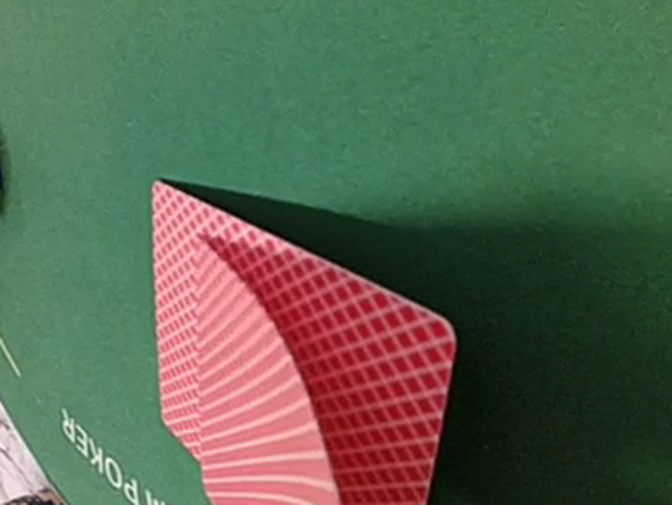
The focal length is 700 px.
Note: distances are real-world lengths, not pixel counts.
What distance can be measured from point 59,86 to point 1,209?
0.070 metres

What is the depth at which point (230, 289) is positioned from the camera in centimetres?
12.2

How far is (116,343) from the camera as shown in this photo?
18.2cm

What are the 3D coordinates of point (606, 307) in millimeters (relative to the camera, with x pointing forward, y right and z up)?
(87, 35, -7)

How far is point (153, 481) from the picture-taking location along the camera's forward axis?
0.186 metres

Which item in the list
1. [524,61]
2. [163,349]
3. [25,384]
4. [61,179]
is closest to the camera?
[524,61]

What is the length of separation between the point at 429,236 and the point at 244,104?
45 mm

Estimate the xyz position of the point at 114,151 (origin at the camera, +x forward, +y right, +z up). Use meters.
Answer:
(0.162, -0.053, 0.025)

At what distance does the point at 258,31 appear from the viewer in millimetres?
120

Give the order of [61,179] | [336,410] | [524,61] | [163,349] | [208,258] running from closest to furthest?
[524,61] < [336,410] < [208,258] < [163,349] < [61,179]

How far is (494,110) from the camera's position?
0.304ft

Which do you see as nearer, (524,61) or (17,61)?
(524,61)

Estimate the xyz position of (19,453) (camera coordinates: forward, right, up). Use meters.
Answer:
(0.282, -0.142, -0.088)

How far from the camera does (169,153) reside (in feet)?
0.479

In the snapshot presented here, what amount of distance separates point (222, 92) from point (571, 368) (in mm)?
81

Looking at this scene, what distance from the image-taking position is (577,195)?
8.7 centimetres

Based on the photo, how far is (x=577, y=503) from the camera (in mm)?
94

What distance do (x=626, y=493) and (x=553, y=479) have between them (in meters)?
0.012

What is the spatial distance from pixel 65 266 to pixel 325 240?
0.108m

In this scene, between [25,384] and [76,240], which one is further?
[25,384]

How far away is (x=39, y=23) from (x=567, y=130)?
0.500 ft

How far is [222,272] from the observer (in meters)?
0.127

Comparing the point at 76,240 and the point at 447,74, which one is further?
the point at 76,240
